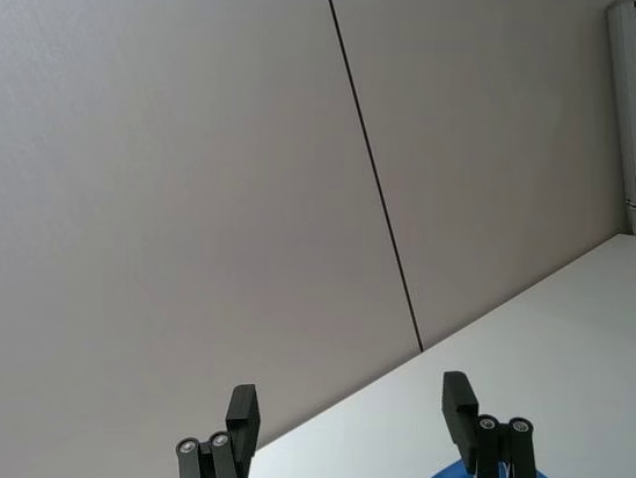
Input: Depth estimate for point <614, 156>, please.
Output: 713 millimeters
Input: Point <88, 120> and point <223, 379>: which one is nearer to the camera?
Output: point <88, 120>
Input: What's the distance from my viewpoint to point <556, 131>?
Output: 651 millimeters
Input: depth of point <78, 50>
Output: 395 millimeters
